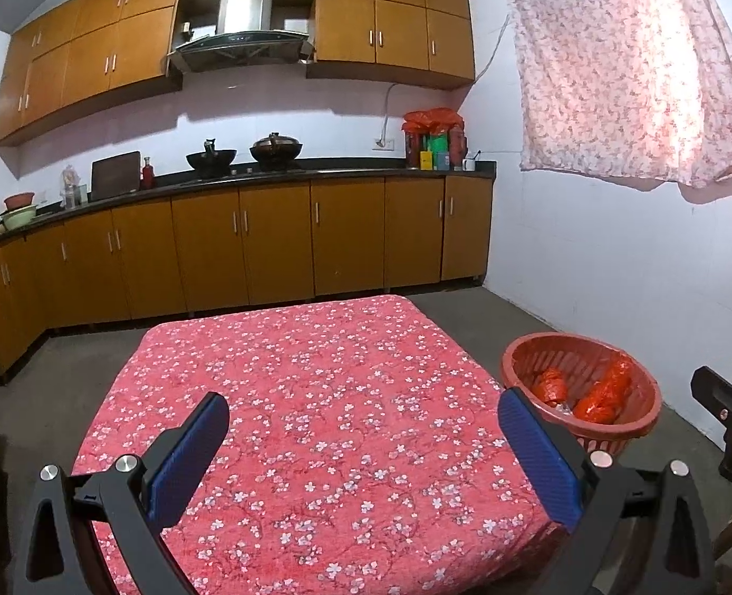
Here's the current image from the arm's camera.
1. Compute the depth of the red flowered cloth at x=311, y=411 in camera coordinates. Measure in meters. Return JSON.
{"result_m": 0.360}
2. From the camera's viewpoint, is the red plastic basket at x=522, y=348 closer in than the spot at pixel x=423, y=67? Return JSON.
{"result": true}
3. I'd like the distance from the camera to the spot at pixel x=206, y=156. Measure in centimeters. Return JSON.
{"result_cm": 152.5}
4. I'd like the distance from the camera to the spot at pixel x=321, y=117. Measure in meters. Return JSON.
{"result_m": 1.984}
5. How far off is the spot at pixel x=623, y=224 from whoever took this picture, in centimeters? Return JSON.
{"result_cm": 106.4}
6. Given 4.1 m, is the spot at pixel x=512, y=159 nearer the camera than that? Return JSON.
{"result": true}
